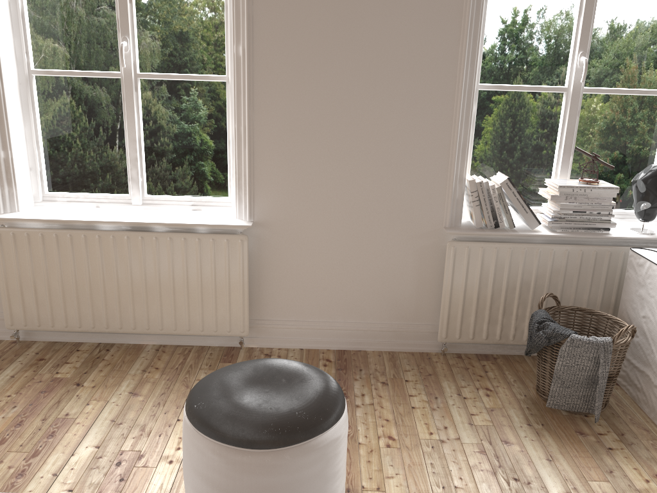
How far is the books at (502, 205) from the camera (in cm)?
279.9
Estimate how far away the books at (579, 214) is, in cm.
282.9
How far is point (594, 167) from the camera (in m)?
2.668
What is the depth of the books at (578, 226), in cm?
282.0
